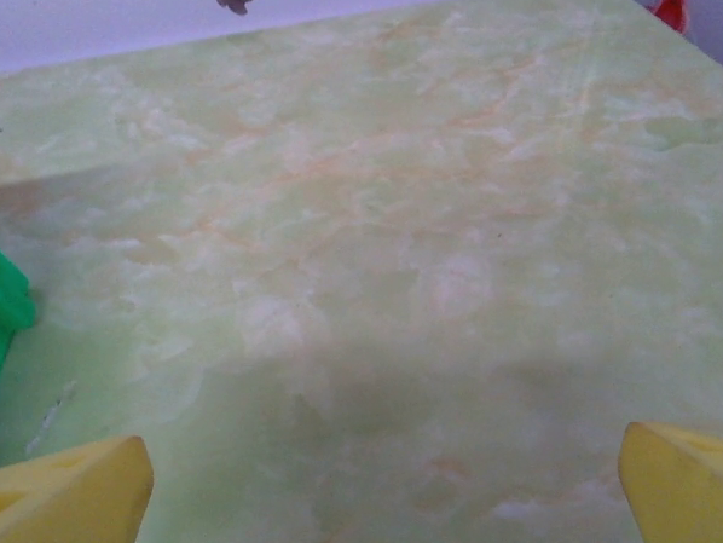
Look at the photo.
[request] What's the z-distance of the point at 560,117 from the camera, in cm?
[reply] The depth is 25.9 centimetres.
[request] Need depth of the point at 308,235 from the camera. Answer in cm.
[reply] About 22.0 centimetres from the camera.
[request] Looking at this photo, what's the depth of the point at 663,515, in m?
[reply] Maybe 0.079 metres.
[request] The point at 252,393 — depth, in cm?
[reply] Its depth is about 17.2 centimetres.
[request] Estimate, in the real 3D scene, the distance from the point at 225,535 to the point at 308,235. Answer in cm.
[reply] Around 12.5 centimetres, point to point.
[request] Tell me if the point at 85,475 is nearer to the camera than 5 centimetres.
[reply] No.
